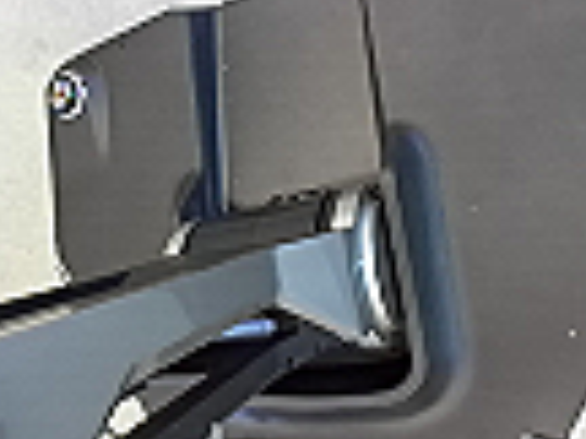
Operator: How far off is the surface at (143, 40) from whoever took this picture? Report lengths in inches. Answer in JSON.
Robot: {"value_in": 21.4}
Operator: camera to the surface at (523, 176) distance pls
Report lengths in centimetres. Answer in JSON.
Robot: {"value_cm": 36.2}
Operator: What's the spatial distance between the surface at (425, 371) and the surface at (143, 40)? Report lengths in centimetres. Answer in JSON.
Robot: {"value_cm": 44.6}
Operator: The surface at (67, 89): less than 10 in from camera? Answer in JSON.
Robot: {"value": false}
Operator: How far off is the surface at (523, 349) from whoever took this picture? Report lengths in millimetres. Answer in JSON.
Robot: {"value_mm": 352}
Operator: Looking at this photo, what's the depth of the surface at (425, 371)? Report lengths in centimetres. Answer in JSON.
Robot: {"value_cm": 35.8}
